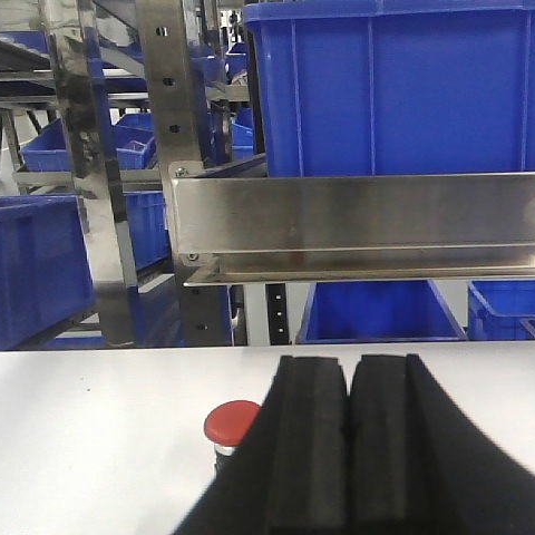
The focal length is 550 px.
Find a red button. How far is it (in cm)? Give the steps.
Position in the image: (230, 420)
Opposite edges: (217, 442), (239, 400)
Span in pixels = √((239 - 217)² + (442 - 400)²) = 47 px
Real span ≈ 3.2 cm
Distance from the camera = focal length · real span / span in pixels = 550 · 3.2 / 47 = 37.4 cm
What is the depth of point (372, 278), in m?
0.55
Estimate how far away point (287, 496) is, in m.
0.07
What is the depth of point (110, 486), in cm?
38.7
